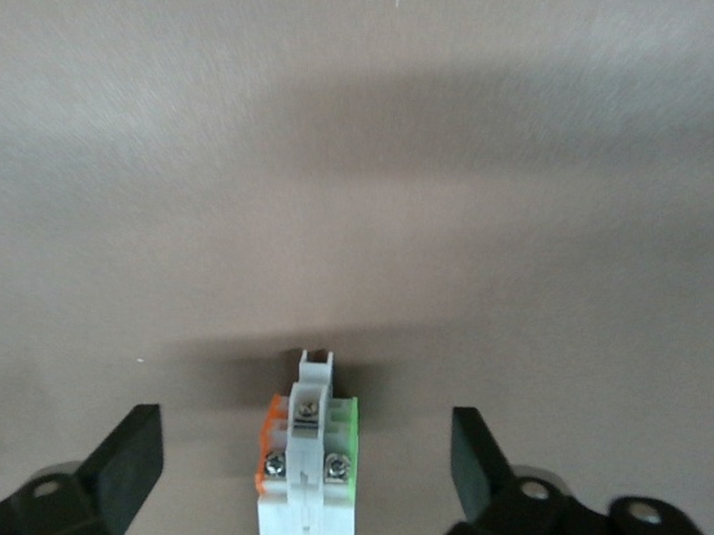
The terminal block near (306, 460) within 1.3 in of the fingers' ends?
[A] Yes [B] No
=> A
